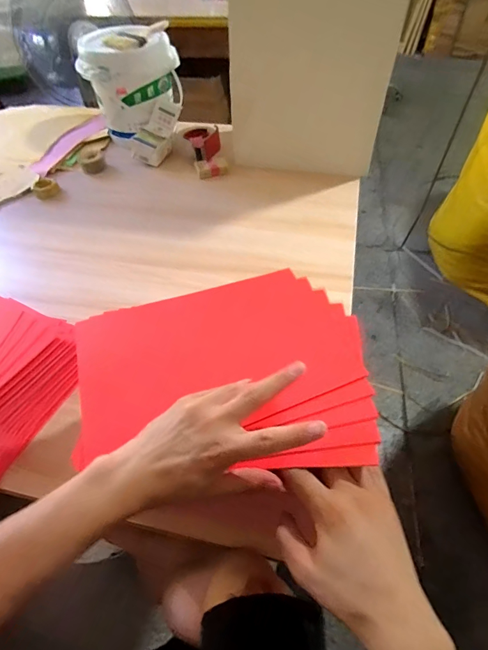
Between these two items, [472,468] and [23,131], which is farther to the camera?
[23,131]

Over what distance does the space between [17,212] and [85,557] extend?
94.2cm

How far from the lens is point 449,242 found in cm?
176.0

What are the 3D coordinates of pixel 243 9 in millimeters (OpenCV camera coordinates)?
(-1, -705, 834)

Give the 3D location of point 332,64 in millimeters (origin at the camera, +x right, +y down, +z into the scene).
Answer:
(215, -633, 907)

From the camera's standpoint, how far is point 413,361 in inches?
61.63

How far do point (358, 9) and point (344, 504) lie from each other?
101.6cm

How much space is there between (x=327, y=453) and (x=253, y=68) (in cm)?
94.3

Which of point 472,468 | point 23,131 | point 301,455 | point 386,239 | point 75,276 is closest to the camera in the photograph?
point 301,455

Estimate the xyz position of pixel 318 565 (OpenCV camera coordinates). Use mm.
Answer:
(57, 185, 287)

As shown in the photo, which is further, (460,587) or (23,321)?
(460,587)

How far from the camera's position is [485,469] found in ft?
3.440

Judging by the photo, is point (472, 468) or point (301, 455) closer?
point (301, 455)

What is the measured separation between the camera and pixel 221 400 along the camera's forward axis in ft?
1.132

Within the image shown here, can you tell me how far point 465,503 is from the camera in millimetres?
1202

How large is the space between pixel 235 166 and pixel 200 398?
2.885 ft

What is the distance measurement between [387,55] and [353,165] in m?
0.245

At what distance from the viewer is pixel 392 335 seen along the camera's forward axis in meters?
1.648

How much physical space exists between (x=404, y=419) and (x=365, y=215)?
1.296 metres

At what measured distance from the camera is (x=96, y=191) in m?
1.034

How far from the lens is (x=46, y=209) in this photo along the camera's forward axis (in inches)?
38.24

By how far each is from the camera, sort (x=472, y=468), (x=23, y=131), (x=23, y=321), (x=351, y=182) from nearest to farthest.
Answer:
(x=23, y=321) < (x=351, y=182) < (x=472, y=468) < (x=23, y=131)

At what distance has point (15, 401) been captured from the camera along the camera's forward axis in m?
0.553
